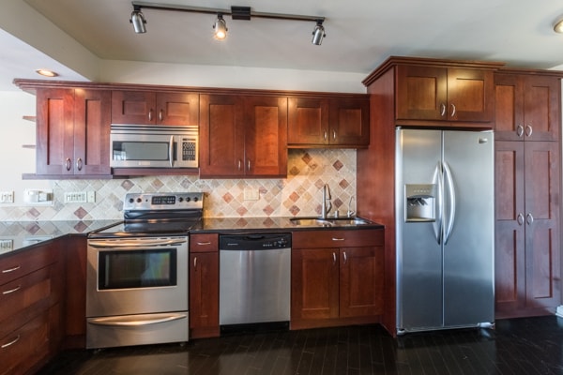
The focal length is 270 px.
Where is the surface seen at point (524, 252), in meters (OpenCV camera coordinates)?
(2.34, 0.63, 2.59)

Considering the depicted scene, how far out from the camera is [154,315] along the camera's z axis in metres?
2.15

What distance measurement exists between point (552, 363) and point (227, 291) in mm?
2500

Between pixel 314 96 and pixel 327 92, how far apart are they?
0.18 m

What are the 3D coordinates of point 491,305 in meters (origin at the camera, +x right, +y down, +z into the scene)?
(1.85, 1.04, 2.37)

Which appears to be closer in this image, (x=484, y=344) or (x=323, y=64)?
(x=484, y=344)

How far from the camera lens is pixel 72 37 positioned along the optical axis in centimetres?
226

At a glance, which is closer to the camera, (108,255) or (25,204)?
(108,255)

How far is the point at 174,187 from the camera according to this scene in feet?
9.21

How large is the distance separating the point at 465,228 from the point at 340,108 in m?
1.58

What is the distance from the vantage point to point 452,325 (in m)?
2.33

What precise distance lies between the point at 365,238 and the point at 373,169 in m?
0.69

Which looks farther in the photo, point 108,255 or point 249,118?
point 249,118

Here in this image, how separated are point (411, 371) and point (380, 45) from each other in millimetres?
2638

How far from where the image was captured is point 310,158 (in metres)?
3.01

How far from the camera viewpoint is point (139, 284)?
2148 mm

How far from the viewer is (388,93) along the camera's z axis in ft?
7.86

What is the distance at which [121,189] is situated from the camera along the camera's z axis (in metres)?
2.73

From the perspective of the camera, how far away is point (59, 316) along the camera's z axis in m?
2.04

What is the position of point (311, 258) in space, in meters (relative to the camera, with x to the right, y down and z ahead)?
(0.26, 0.63, 2.38)

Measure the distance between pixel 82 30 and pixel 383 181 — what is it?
284 cm
